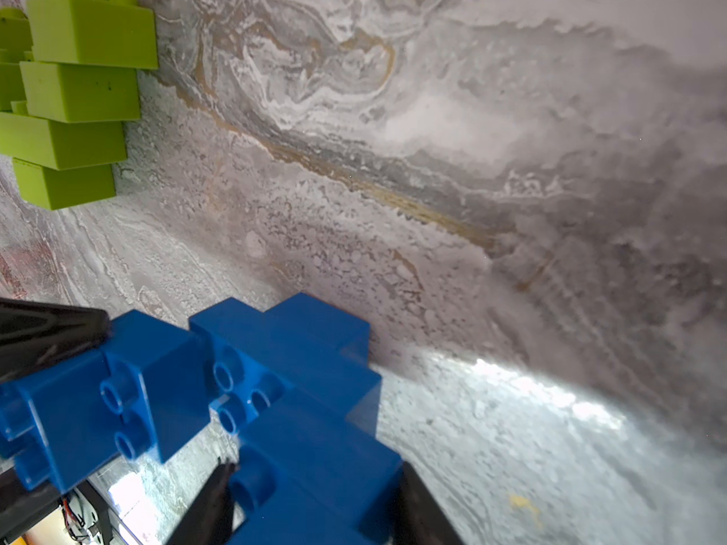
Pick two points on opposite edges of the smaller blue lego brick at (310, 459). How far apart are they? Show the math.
Physical size ≈ 3.5 cm
Edges: (240, 445), (400, 479)
Size in pixels = √((400 - 240)² + (479 - 445)²) = 164 px
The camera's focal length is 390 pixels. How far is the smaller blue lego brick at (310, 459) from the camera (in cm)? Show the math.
Depth = focal length · physical size / size in pixels = 390 · 3.5 / 164 = 8.3 cm
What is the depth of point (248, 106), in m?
0.14
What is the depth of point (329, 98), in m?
0.12
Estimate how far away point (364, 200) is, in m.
0.12
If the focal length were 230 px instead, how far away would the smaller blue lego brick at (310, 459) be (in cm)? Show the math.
Depth = focal length · physical size / size in pixels = 230 · 3.5 / 164 = 4.9 cm
